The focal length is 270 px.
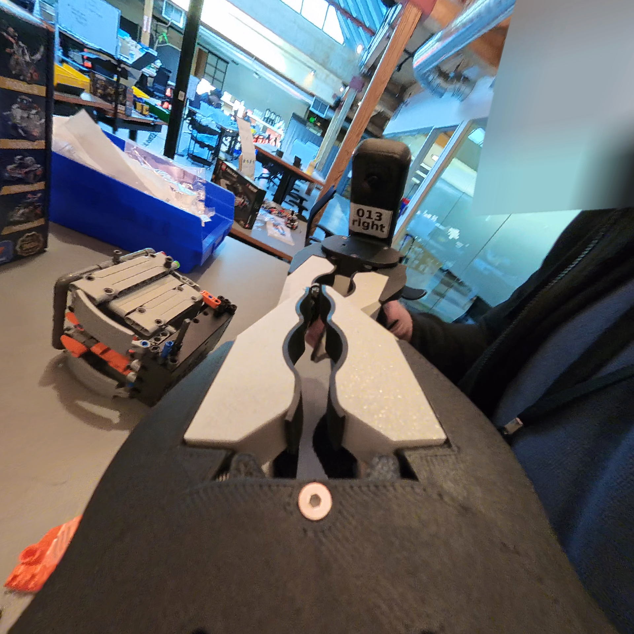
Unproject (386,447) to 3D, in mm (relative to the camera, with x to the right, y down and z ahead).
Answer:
(16, 31, 63)

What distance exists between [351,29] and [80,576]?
7106 millimetres

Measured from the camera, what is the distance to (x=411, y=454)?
61 millimetres

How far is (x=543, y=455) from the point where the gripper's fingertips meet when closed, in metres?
0.229

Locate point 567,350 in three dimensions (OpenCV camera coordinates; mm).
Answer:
(228, 30, 243)

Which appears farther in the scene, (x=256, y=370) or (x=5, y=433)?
(x=5, y=433)

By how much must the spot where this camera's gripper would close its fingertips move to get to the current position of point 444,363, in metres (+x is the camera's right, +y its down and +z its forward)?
(0.160, 0.074, 0.183)

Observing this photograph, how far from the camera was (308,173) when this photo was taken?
2728 millimetres

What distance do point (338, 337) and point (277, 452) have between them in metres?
0.043

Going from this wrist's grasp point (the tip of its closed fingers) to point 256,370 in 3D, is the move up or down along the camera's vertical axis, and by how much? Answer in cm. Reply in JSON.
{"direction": "down", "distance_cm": 3.2}

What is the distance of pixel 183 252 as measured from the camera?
40.4cm

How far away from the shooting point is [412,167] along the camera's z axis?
458.0cm

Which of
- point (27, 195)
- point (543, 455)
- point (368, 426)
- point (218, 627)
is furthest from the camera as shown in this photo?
point (27, 195)

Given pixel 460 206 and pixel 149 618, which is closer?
pixel 149 618

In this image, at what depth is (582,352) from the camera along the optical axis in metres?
0.232

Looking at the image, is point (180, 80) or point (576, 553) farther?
point (180, 80)

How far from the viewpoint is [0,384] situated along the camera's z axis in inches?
8.10

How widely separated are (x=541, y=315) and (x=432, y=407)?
0.281 m

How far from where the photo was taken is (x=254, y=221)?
1.690 meters

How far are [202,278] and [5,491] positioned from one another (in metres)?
0.327

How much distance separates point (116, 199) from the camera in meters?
0.358

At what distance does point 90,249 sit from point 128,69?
302.2 cm

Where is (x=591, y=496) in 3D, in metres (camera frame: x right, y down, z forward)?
(0.183, 0.120, 0.177)

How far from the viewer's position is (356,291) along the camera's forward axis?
0.192 m

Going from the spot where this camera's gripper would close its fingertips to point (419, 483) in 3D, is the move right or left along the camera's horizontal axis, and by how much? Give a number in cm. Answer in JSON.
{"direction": "right", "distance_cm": 2.0}

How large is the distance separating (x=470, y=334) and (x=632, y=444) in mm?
196

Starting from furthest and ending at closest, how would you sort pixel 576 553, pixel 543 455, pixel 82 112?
pixel 82 112 → pixel 543 455 → pixel 576 553
